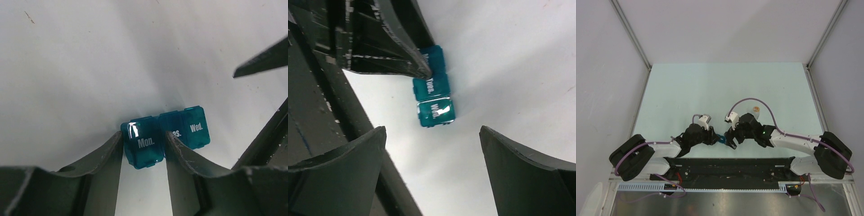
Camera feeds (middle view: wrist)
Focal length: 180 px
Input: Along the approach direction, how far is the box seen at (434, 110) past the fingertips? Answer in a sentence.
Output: The axial distance from the jaws to the box seen at (434, 110) is 4.3 cm.
